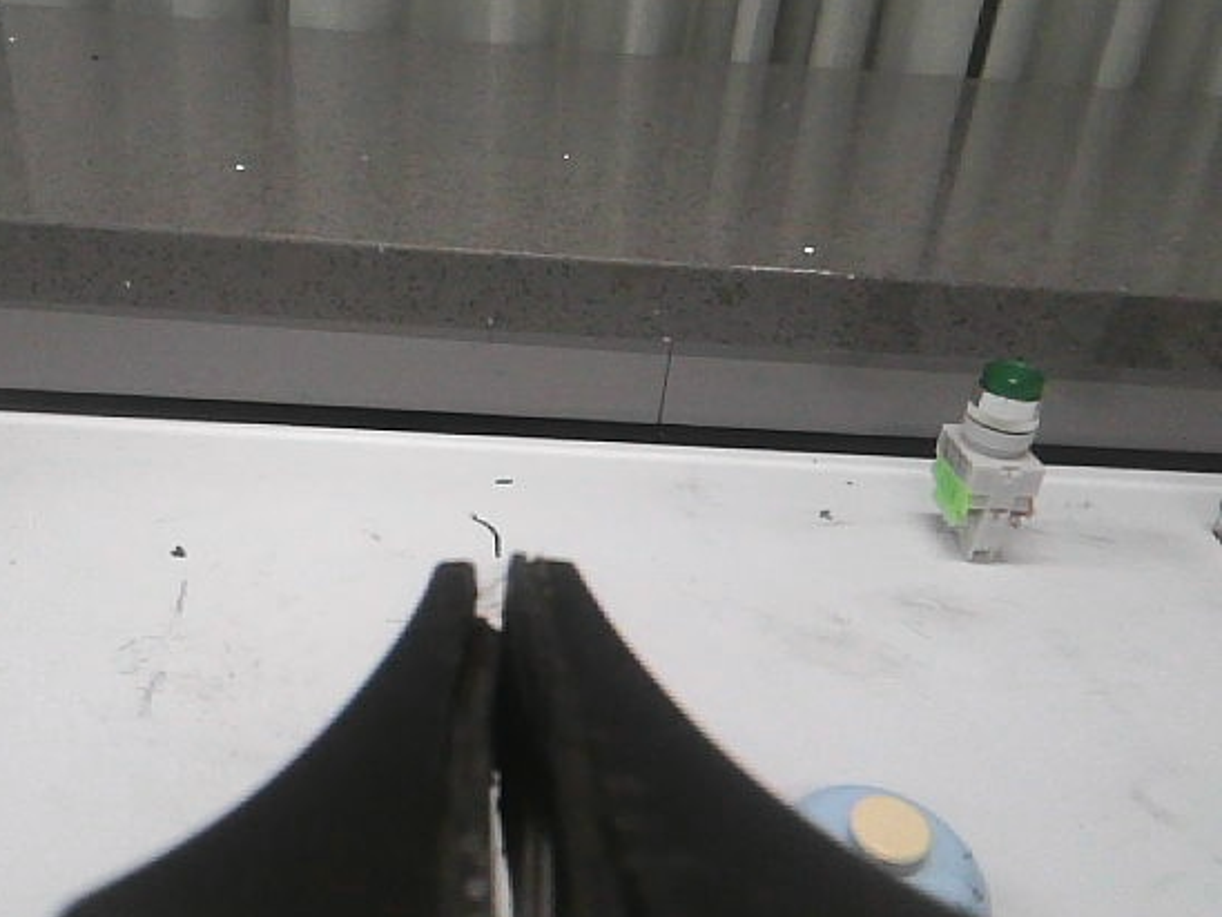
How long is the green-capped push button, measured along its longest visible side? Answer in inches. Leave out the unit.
3
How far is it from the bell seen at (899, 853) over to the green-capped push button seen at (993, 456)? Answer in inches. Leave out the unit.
9
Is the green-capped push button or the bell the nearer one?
bell
